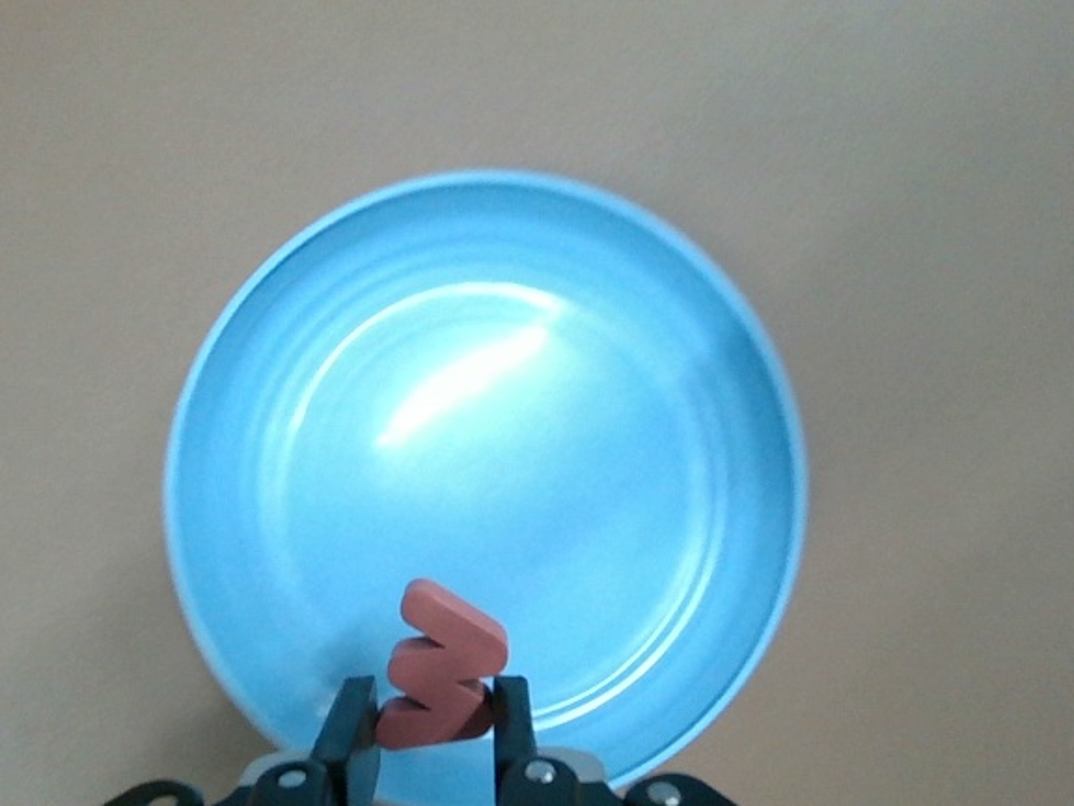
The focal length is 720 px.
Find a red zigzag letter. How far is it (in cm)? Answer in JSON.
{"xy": [442, 657], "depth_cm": 14.7}
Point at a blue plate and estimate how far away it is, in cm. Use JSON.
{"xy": [496, 394], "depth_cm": 24.2}
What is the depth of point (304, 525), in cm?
23.4
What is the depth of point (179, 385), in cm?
23.4
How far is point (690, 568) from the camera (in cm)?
24.6
